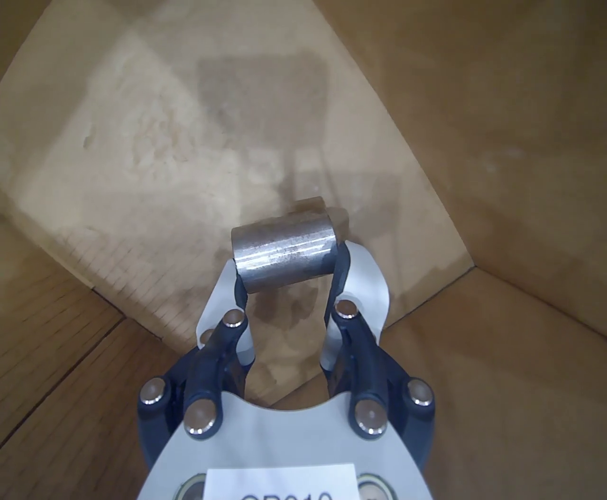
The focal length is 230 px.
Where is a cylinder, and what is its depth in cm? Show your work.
Location: (289, 249)
Edges: (235, 262), (336, 237)
Apparent span = sqrt((336 - 235)^2 + (262 - 237)^2) = 104 px
Physical span ≈ 5.0 cm
Distance from the camera = focal length * physical span / apparent span = 230 * 5.0 / 104 = 11.1 cm
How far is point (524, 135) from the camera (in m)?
0.066
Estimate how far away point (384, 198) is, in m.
0.143
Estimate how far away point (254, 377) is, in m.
0.194
